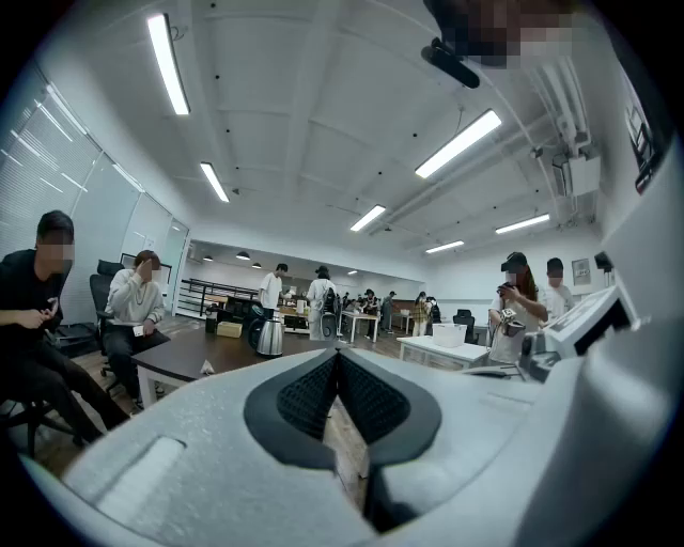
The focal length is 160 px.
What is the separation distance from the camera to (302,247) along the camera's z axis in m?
4.535

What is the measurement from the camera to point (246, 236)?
4.015 meters

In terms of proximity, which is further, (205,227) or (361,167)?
(205,227)

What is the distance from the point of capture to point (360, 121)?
192.3cm

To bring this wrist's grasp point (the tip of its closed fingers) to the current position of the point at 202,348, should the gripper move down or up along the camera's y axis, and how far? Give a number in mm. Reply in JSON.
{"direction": "down", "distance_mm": 372}

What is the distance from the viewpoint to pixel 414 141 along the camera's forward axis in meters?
2.073

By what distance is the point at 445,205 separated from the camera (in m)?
3.216

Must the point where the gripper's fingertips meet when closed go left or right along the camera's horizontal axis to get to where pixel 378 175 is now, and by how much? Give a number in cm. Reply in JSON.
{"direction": "right", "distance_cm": 82.3}

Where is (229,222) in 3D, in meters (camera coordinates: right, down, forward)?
(-3.021, -1.322, 3.875)

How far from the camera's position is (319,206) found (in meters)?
4.350

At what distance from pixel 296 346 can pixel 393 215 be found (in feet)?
12.810

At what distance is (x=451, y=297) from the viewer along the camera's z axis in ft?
16.184

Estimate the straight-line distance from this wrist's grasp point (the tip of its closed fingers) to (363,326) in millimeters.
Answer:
6184

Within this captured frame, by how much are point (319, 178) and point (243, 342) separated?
346.7 centimetres

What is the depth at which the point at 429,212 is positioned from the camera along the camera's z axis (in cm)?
360.0

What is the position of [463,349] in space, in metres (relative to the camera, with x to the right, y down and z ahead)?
(1.191, 0.762, 1.223)

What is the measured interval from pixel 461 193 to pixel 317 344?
3.819 meters

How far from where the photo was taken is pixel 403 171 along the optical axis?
8.964 ft

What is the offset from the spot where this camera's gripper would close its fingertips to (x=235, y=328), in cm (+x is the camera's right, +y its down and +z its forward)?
(-73.9, 36.1, 88.9)

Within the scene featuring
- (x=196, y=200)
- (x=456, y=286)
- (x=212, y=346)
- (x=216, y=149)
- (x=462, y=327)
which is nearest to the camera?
(x=212, y=346)

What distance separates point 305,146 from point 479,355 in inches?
150.11

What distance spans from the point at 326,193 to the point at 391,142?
6.645 ft

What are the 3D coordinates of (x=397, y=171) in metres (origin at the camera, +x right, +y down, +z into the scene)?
(1.150, -1.951, 2.780)

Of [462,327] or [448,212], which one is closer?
[462,327]

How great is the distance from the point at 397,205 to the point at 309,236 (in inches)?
101.28

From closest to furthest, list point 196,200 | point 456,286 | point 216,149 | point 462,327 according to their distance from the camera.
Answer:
point 462,327 < point 216,149 < point 196,200 < point 456,286

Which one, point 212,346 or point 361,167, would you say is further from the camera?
point 361,167
